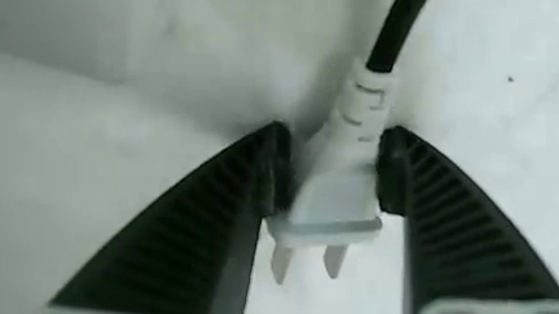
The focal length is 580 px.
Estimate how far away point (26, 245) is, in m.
0.139
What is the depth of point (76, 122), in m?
0.118
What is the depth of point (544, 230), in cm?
12.9
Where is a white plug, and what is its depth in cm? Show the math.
Position in the image: (332, 214)
Opposite edges: (298, 161), (376, 196)
Apparent span = sqrt((376 - 298)^2 + (196 - 161)^2) = 85 px
Real span: about 1.8 cm
Distance = focal length * real span / apparent span = 580 * 1.8 / 85 = 12.3 cm
